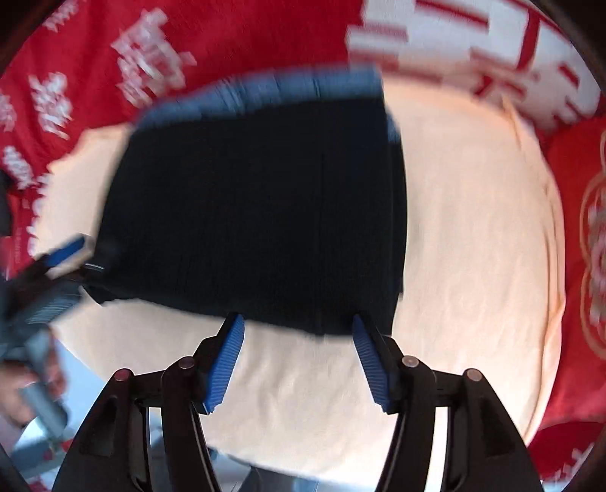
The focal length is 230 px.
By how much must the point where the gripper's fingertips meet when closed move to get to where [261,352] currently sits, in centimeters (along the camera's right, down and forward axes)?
(-3.1, 4.0, 4.6)

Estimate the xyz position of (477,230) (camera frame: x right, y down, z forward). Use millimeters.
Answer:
(153, -23, 155)

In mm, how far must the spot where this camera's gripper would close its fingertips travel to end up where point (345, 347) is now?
58

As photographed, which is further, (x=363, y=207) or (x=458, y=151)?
(x=458, y=151)

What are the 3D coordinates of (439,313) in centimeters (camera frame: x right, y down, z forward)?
(11.0, 4.4, 15.4)

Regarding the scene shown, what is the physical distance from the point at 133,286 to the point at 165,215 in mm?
60

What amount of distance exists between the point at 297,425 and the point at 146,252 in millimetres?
189

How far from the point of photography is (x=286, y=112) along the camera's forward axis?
5.42 inches

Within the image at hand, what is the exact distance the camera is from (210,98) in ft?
0.493

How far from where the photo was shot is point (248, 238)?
0.133 metres

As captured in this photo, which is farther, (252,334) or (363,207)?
(252,334)

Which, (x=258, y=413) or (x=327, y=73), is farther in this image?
(x=258, y=413)

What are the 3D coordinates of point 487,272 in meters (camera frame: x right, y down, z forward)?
(0.159, 0.013, 0.149)

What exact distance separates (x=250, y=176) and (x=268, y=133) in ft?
0.112

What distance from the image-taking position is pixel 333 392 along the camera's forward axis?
162 millimetres

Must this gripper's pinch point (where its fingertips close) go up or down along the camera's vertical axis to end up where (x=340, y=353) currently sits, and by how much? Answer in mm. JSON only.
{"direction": "down", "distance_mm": 36}

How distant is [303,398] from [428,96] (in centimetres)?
31.8

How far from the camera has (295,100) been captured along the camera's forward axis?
0.438 ft

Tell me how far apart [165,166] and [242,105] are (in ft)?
0.263

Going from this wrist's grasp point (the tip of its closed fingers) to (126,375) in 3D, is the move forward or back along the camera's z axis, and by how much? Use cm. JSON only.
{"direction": "back", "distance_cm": 6.9}

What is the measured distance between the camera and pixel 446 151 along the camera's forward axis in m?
0.169

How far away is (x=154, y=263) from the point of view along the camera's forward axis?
143 mm

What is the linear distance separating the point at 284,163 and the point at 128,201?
14.5 centimetres

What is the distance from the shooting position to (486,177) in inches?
6.20

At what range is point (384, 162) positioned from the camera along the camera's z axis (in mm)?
122
